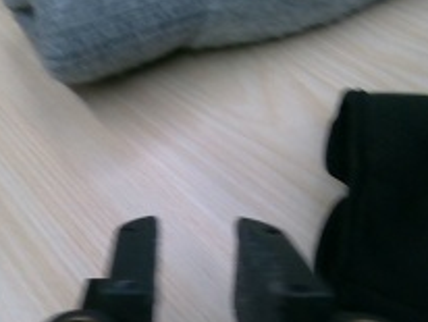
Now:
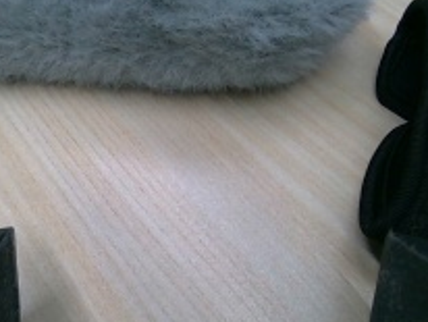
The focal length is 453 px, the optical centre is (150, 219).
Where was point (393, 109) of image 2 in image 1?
[340, 178]
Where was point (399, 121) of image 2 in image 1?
[346, 192]
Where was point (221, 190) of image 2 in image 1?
[202, 265]
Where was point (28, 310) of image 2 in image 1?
out of view
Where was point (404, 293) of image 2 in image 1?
on the gripper
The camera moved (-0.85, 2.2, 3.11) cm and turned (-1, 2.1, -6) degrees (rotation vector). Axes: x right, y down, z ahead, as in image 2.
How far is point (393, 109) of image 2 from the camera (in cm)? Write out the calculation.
In image 1: (340, 178)
Lens distortion: small
Corrected for the turn = (340, 178) rotated by (1, -2.1, 6) degrees = (325, 190)
Parallax in y = 190 - 109 = 81 px
Pixels from centre = 190 - 219 = -29 px
Depth = (focal length * move down - pixels from centre * move ahead) / parallax = (453 * 2.2 - (-29) * 3.11) / 81 = (996.6 - (-90.19)) / 81 = 1086.79 / 81 = 13.4 cm
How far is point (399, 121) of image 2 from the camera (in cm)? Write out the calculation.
In image 1: (346, 192)
Lens distortion: small
Corrected for the turn = (346, 192) rotated by (1, -2.1, 6) degrees = (329, 204)
Parallax in y = 204 - 121 = 83 px
Pixels from centre = 204 - 219 = -15 px
Depth = (focal length * move down - pixels from centre * move ahead) / parallax = (453 * 2.2 - (-15) * 3.11) / 83 = (996.6 - (-46.65)) / 83 = 1043.25 / 83 = 12.6 cm
